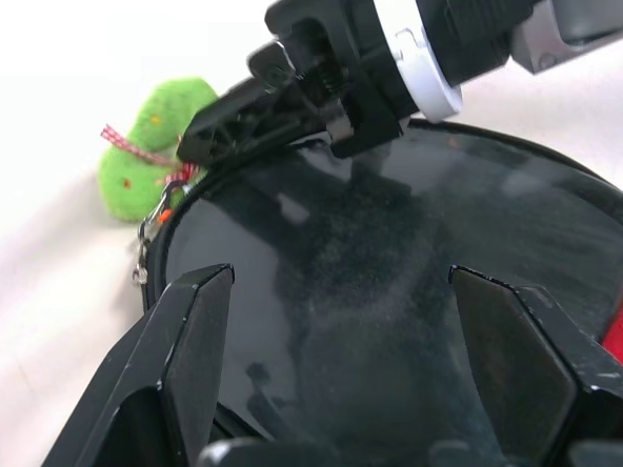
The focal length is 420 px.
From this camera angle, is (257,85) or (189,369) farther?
(257,85)

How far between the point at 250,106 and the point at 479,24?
0.079 meters

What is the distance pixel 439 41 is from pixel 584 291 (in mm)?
99

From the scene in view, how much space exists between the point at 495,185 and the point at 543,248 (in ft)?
0.114

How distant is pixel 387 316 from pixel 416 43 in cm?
8.5

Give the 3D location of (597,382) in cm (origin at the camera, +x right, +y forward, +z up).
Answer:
(4.2, 6.0, -2.2)

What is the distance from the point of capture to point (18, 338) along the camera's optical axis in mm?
142

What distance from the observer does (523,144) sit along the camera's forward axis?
19.2cm

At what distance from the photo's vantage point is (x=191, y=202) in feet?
0.565

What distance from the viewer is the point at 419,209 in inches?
6.63

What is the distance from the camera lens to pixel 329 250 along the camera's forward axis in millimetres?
155

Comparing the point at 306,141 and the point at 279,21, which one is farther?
the point at 306,141

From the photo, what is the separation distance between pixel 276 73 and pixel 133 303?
3.73 inches

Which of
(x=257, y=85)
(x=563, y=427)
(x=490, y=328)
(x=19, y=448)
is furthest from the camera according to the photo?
(x=257, y=85)

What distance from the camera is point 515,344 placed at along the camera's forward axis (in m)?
0.075

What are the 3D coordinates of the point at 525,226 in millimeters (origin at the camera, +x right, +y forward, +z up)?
(84, 163, 3)

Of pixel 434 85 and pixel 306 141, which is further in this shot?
pixel 306 141

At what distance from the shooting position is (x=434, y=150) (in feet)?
0.635

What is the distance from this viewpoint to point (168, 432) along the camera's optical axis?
6.2 cm

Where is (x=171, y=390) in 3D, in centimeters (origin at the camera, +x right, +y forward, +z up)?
(-2.1, 6.1, -2.3)

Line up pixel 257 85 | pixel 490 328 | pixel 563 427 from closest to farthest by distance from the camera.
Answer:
pixel 563 427, pixel 490 328, pixel 257 85

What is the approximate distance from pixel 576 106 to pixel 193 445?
24.8 centimetres

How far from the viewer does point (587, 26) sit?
0.392ft
